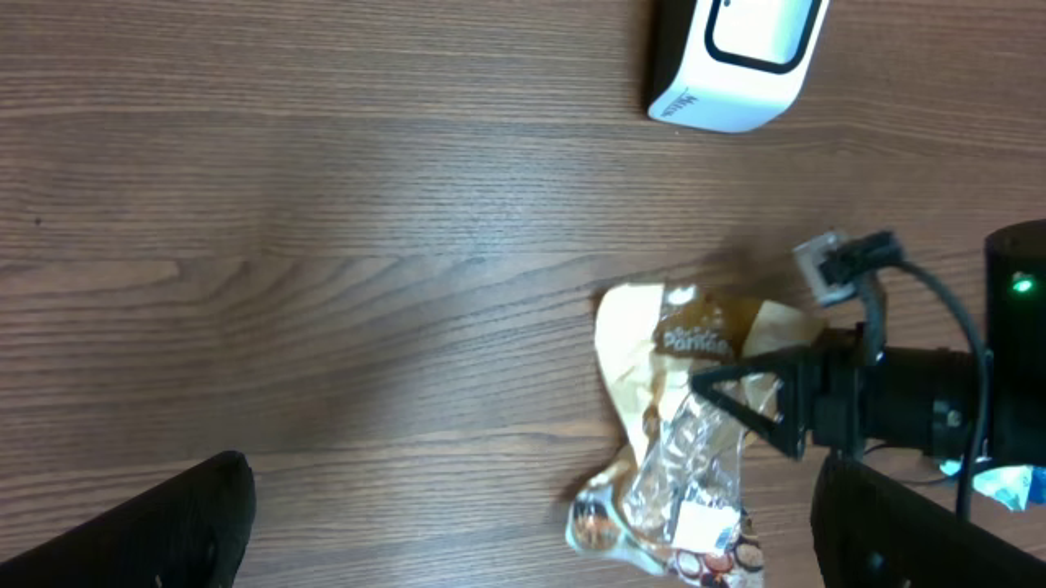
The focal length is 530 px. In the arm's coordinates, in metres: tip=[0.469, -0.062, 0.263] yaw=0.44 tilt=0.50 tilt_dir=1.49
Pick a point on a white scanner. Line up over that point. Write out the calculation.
White scanner: pixel (731, 43)
Going straight down, the gripper lands at: (419, 333)
Offset right in the image: about 0.183 m
Offset up in the image: about 0.184 m
Image right, in the arm's axes = (cos(yaw), sin(yaw)) = (cos(0.44), sin(0.44)) = (0.905, 0.426)
Image up, in the arm's axes = (-sin(yaw), cos(yaw)) = (-0.426, 0.905)
Move = offset right * image right + offset up * image up = 0.183 * (0.905, 0.426) + 0.184 * (-0.426, 0.905) = (0.087, 0.244) m
Goal = tip + move = (0.469, -0.062) + (0.087, 0.244) = (0.556, 0.182) m
Length of the move = sqrt(0.087^2 + 0.244^2) = 0.259 m
Lined up already (within 0.02 m)? 0.259 >= 0.02, so no
